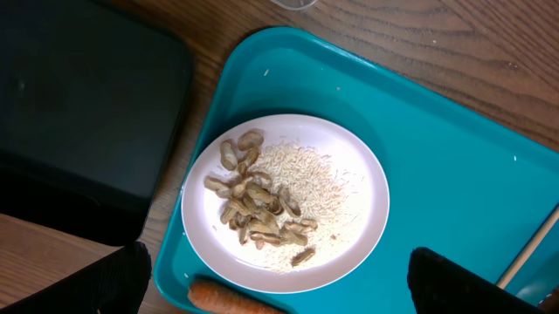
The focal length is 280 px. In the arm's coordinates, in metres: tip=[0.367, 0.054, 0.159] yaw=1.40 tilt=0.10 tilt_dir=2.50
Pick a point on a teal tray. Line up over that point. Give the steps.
Teal tray: at (472, 175)
Where the gripper would land: (271, 131)
Error right in the image ≈ 0.194 m
Error up in the image ≈ -0.046 m
Image right, in the arm's axes = (cos(yaw), sin(yaw)) = (cos(1.40), sin(1.40)) = (0.170, 0.985)
Image up, in the arm's axes = (-sin(yaw), cos(yaw)) = (-0.985, 0.170)
Move = error right · image right + error up · image up = 0.194 · (0.170, 0.985) + (-0.046) · (-0.985, 0.170) = (0.078, 0.183) m
New position = tip + move = (0.367, 0.054) + (0.078, 0.183) = (0.445, 0.237) m
Length of the move = √(0.078² + 0.183²) = 0.199 m
Lined up already (within 0.02 m)? 0.199 ≥ 0.02, so no
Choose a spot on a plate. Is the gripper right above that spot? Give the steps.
Plate: at (311, 131)
Where the gripper would land: (271, 131)
Error right in the image ≈ 0.034 m
Error up in the image ≈ 0.001 m
Image right, in the arm's axes = (cos(yaw), sin(yaw)) = (cos(1.40), sin(1.40)) = (0.170, 0.985)
Image up, in the arm's axes = (-sin(yaw), cos(yaw)) = (-0.985, 0.170)
Move = error right · image right + error up · image up = 0.034 · (0.170, 0.985) + 0.001 · (-0.985, 0.170) = (0.005, 0.034) m
New position = tip + move = (0.367, 0.054) + (0.005, 0.034) = (0.372, 0.088) m
Length of the move = √(0.005² + 0.034²) = 0.034 m
Lined up (within 0.02 m)? 0.034 ≥ 0.02, so no
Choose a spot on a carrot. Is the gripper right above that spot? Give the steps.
Carrot: at (214, 299)
Where the gripper would land: (271, 131)
Error right in the image ≈ -0.061 m
Error up in the image ≈ -0.176 m
Image right, in the arm's axes = (cos(yaw), sin(yaw)) = (cos(1.40), sin(1.40)) = (0.170, 0.985)
Image up, in the arm's axes = (-sin(yaw), cos(yaw)) = (-0.985, 0.170)
Move = error right · image right + error up · image up = -0.061 · (0.170, 0.985) + (-0.176) · (-0.985, 0.170) = (0.163, -0.090) m
New position = tip + move = (0.367, 0.054) + (0.163, -0.090) = (0.530, -0.036) m
Length of the move = √(0.163² + (-0.090)²) = 0.186 m
Lined up (within 0.02 m)? 0.186 ≥ 0.02, so no
